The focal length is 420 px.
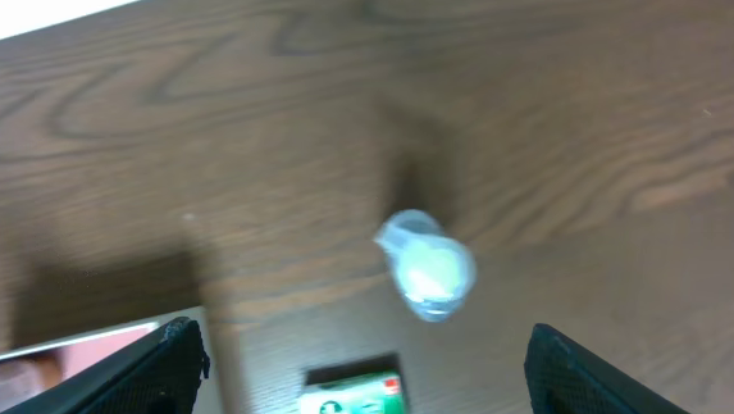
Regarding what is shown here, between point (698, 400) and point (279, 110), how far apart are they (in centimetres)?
47.4

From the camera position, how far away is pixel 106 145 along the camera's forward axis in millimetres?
405

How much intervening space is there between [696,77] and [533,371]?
18.24 inches

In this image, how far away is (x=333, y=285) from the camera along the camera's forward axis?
392 millimetres

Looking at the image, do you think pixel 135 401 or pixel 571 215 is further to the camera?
pixel 571 215

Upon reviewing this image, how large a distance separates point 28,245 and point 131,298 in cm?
11.6

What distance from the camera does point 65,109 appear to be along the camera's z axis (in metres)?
0.408

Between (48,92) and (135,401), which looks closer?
(135,401)

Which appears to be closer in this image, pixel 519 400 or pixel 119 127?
pixel 519 400

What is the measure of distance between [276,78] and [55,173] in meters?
0.237

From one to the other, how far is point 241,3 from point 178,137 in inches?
6.02

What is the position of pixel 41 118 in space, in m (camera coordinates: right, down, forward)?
(-0.328, -0.089, 0.407)

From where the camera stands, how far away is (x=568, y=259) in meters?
0.395

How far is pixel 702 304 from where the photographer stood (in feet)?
1.283

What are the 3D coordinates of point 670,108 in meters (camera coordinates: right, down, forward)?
(0.298, -0.097, 0.410)

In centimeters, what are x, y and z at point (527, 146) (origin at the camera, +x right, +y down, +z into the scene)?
(15.5, -5.8, 40.5)

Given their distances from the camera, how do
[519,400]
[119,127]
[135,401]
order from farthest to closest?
[119,127]
[519,400]
[135,401]

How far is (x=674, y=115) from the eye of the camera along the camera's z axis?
0.409m

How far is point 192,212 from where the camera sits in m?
0.398

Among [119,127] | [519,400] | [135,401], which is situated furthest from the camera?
[119,127]

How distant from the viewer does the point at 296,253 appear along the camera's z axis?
1.295ft

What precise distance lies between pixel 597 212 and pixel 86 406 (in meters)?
0.429

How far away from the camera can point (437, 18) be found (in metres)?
0.419
